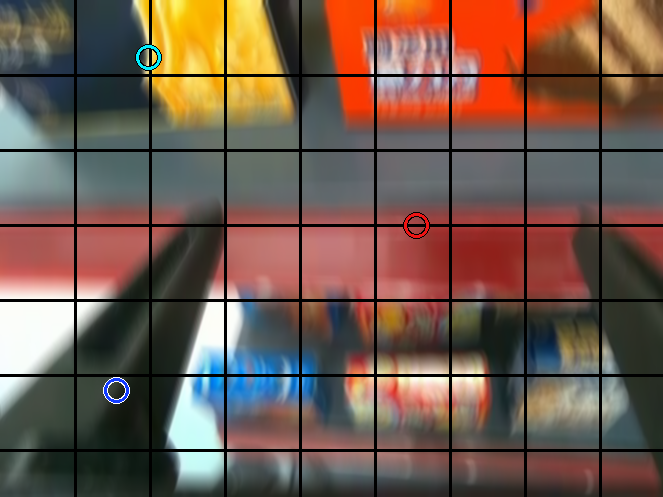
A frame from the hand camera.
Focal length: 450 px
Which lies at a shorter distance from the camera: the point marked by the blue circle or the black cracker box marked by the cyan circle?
The point marked by the blue circle.
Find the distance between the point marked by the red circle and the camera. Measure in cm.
Close to 19.5 centimetres.
